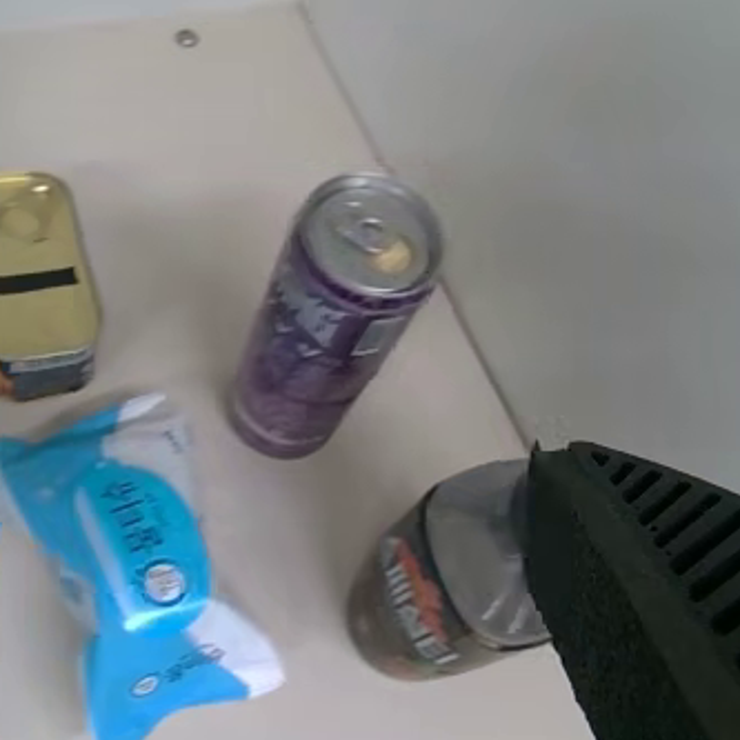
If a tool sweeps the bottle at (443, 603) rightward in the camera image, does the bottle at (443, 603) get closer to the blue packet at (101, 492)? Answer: no
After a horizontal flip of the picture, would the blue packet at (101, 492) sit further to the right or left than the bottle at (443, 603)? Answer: right
